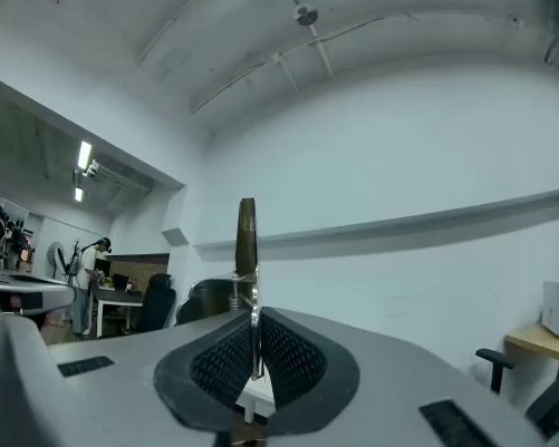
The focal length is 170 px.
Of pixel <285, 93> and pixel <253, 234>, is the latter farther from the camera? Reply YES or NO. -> NO
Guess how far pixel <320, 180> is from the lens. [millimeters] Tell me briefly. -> About 1142mm.
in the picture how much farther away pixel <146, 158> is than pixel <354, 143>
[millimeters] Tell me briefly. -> Depth difference is 193mm.
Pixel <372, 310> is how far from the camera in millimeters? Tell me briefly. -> Roughly 885mm from the viewpoint.
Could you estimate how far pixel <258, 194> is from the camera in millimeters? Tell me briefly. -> Looks like 1374mm.
